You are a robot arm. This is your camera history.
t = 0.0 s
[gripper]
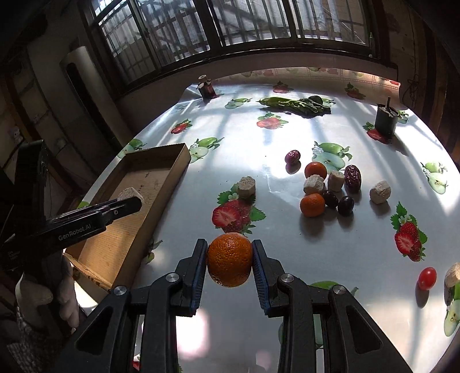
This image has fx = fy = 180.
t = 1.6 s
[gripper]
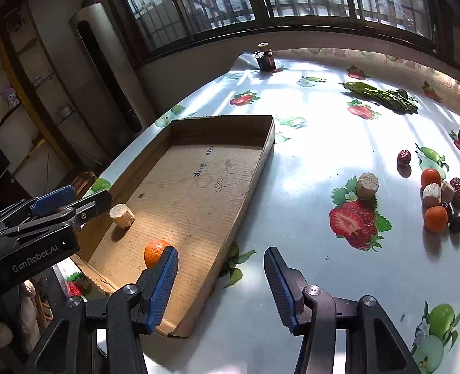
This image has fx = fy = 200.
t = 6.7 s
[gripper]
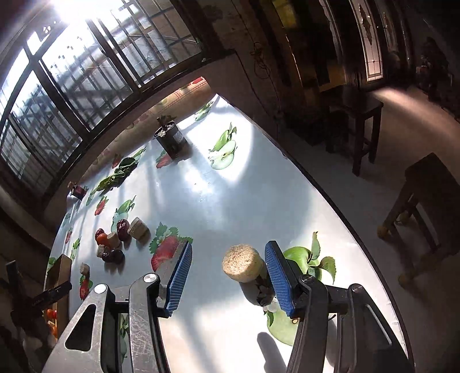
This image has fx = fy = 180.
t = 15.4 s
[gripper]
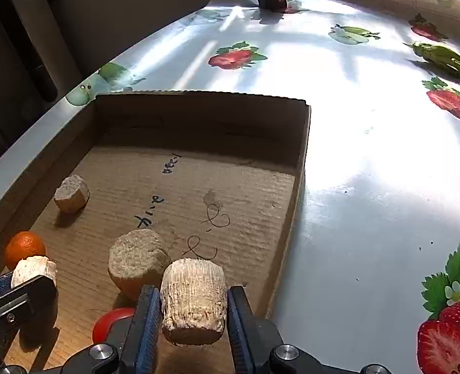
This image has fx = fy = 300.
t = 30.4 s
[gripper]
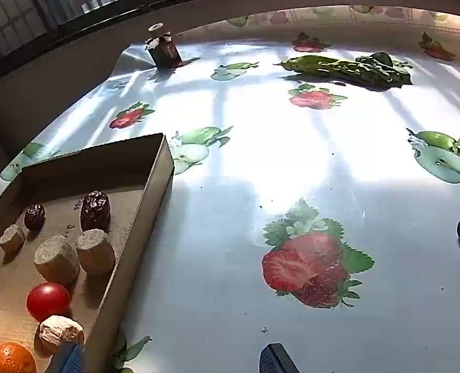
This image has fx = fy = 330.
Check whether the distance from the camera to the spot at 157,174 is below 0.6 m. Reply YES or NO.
YES.
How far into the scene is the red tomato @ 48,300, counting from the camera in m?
Roughly 0.181 m.
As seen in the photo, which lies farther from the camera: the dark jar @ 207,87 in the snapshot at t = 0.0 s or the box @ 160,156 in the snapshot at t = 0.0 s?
The dark jar.
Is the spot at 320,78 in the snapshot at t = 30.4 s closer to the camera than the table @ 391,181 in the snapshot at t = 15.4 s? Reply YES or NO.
NO.
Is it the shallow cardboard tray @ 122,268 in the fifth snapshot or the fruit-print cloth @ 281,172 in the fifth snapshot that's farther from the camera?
The fruit-print cloth.
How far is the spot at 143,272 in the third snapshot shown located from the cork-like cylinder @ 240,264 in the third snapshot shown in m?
Roughly 0.160 m.
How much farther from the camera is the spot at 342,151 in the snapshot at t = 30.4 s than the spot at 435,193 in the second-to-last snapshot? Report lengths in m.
0.111 m.
